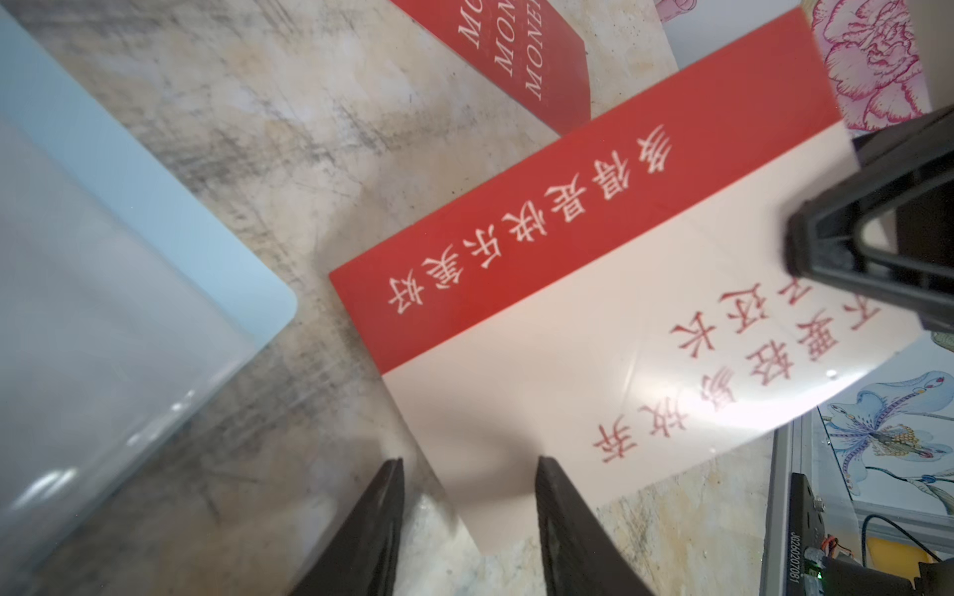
Left or right of the gripper: the red-and-white card at (584,319)? Right.
What distance along the pointing axis separates the jaws from the red-and-white card at (584,319)? 0.4 in.
According to the camera on the gripper, do we move up or down to point at the red-and-white card at (584,319)? Up.
